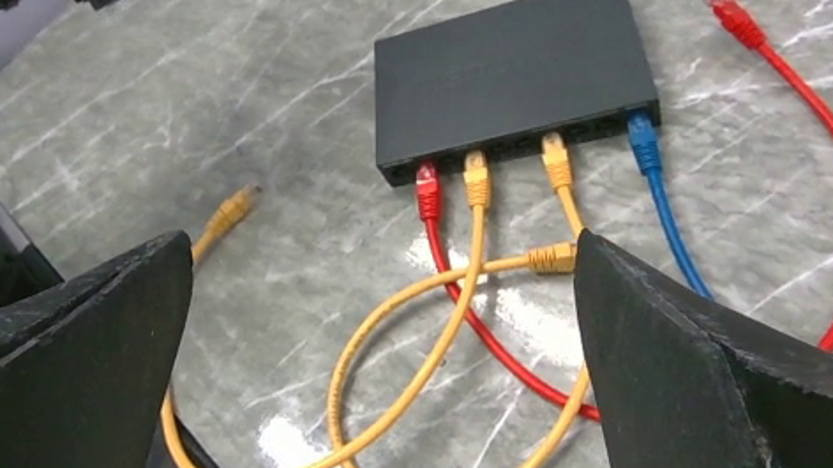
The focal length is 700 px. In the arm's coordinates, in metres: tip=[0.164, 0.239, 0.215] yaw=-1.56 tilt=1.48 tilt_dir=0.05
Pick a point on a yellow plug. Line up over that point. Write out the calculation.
Yellow plug: at (479, 186)
Going straight down, the gripper lands at: (569, 449)
Offset right in the picture ≈ -0.030 m
Offset up in the picture ≈ 0.133 m
Picture right, in the arm's axes = (cos(yaw), sin(yaw)) = (cos(-1.56), sin(-1.56)) = (0.011, -1.000)
Picture up, in the arm's axes = (-sin(yaw), cos(yaw)) = (1.000, 0.011)
Move = offset right × picture right + offset up × picture up = -0.030 × (0.011, -1.000) + 0.133 × (1.000, 0.011) = (0.133, 0.031) m
Goal = tip + move = (0.164, 0.239) + (0.133, 0.031) = (0.297, 0.270) m
Length of the move = √(0.133² + 0.031²) = 0.137 m
Lined up before the move (within 0.02 m)? 0.137 ≥ 0.02, so no
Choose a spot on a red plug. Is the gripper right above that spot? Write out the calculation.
Red plug: at (729, 11)
Going straight down, the gripper lands at: (569, 449)
Offset right in the picture ≈ 0.116 m
Offset up in the picture ≈ 0.209 m
Picture right, in the arm's axes = (cos(yaw), sin(yaw)) = (cos(-1.56), sin(-1.56)) = (0.011, -1.000)
Picture up, in the arm's axes = (-sin(yaw), cos(yaw)) = (1.000, 0.011)
Move = offset right × picture right + offset up × picture up = 0.116 × (0.011, -1.000) + 0.209 × (1.000, 0.011) = (0.210, -0.114) m
Goal = tip + move = (0.164, 0.239) + (0.210, -0.114) = (0.374, 0.125) m
Length of the move = √(0.210² + (-0.114)²) = 0.239 m
Lined up (within 0.02 m)? 0.239 ≥ 0.02, so no
